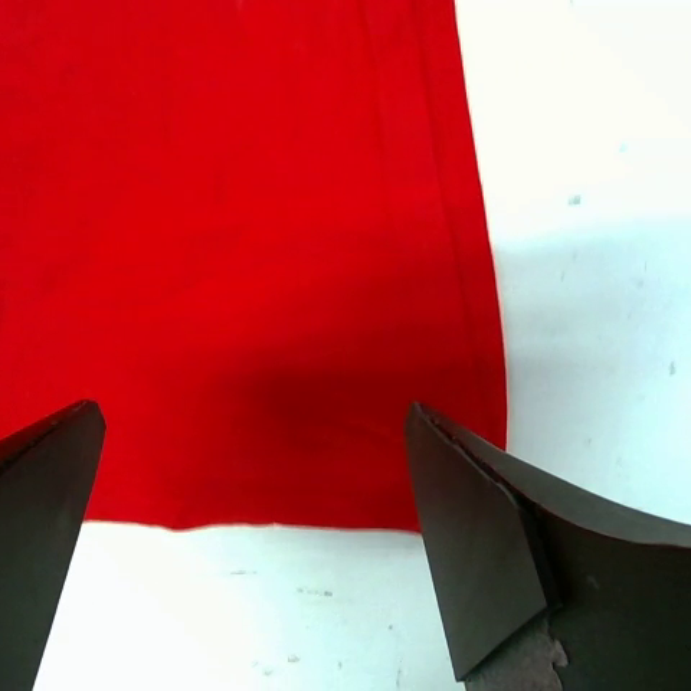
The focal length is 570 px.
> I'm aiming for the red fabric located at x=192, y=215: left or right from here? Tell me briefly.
Relative to the end effector, the red fabric located at x=192, y=215 falls on the left.
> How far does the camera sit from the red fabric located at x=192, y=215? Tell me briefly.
Along the camera's viewing axis, the red fabric located at x=192, y=215 is 221 mm out.
